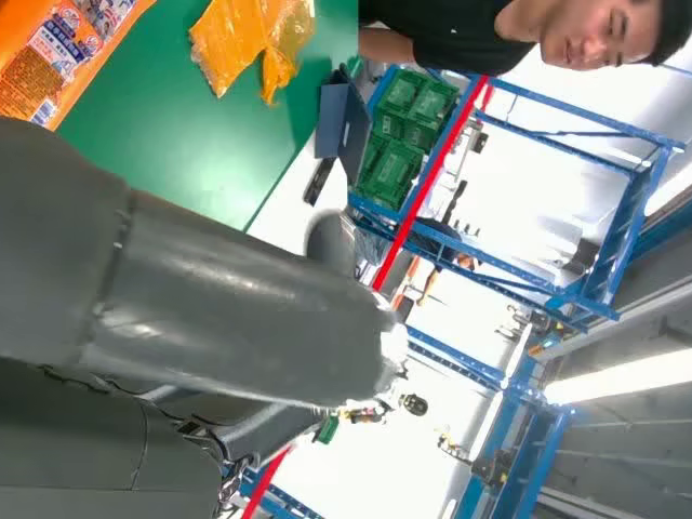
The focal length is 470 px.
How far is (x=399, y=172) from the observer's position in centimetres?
256.8

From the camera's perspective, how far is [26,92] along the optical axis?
303mm

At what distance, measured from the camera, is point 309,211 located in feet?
3.728

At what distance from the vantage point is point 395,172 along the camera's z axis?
2567 millimetres

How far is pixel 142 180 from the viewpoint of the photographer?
531 mm
